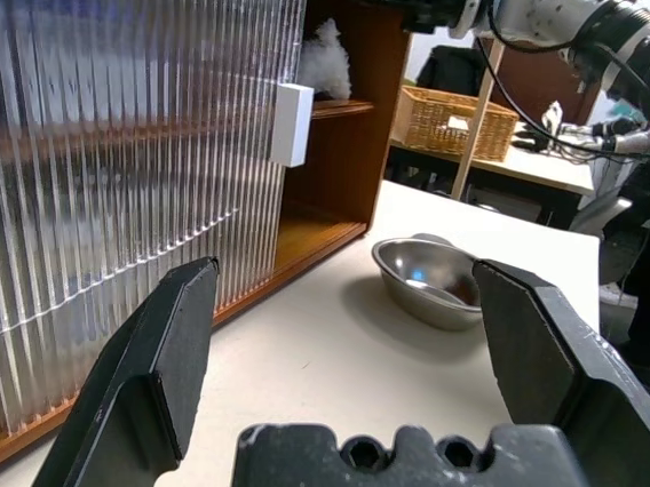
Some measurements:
Is point x=125, y=157 or point x=443, y=278 the nearer one? Answer: Point x=125, y=157, I think.
Is point x=411, y=276 or point x=548, y=20 the nearer one? Answer: Point x=548, y=20, I think.
Is point x=365, y=214 or point x=271, y=250 the nearer one? Answer: Point x=271, y=250, I think.
please estimate depth for point x=236, y=23
(in centimetres) Answer: It's about 28.6 centimetres away.
